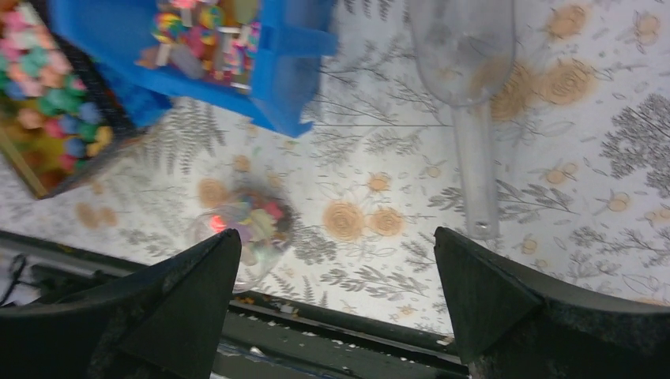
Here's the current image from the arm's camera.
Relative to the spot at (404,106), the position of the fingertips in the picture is lower.
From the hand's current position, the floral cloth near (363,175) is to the right.
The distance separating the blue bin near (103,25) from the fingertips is 0.224 metres.
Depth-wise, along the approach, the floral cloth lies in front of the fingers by 0.126 metres.
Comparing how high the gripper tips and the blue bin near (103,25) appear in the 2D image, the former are lower.
